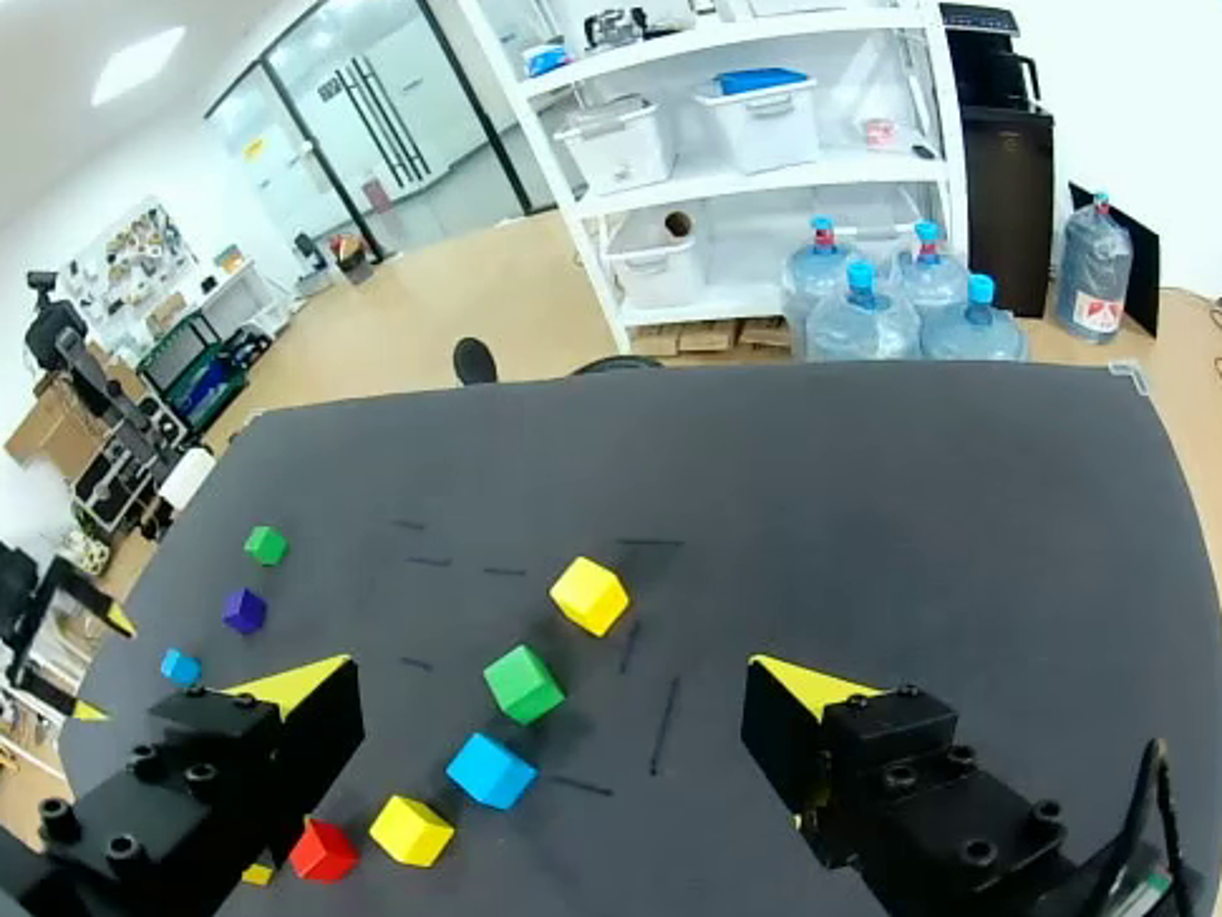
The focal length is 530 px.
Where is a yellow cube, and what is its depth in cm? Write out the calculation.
Position in the image: (590, 595)
Endpoints: (563, 572), (618, 617)
Span in the image = sqrt((618 - 563)^2 + (617 - 572)^2) = 71 px
Real span ≈ 4.2 cm
Distance from the camera = focal length * real span / span in the image = 530 * 4.2 / 71 = 31.4 cm
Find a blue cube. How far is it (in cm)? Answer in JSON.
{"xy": [490, 772], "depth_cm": 24.3}
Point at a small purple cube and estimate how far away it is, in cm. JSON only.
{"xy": [243, 608], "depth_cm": 42.2}
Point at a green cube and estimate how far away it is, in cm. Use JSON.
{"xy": [522, 686], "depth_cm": 27.4}
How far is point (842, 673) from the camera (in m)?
0.24
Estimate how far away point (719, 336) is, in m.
1.61
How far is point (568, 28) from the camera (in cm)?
111.0
